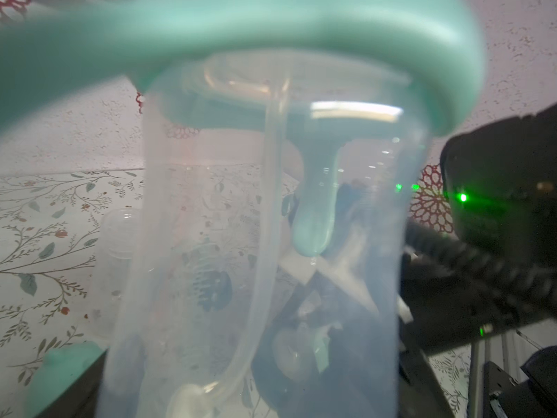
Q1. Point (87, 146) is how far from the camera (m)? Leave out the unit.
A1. 0.456

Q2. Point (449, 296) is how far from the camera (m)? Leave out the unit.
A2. 0.171

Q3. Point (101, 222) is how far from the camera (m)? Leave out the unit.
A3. 0.362

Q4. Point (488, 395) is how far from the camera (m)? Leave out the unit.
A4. 0.420

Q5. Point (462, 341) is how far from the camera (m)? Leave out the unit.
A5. 0.154

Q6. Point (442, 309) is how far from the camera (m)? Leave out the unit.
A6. 0.166

